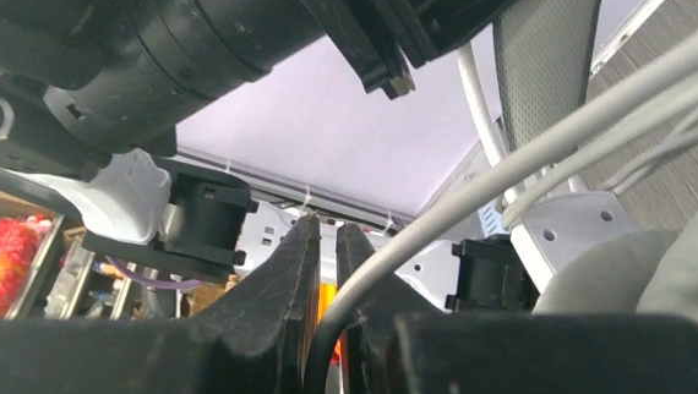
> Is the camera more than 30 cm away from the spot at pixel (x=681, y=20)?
Yes
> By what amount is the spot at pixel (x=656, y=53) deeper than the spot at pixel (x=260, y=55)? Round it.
35 cm
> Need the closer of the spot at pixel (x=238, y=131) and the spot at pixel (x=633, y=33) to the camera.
The spot at pixel (x=633, y=33)
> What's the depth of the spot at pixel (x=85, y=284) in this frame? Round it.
365 cm
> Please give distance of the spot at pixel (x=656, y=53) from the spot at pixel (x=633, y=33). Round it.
5 cm
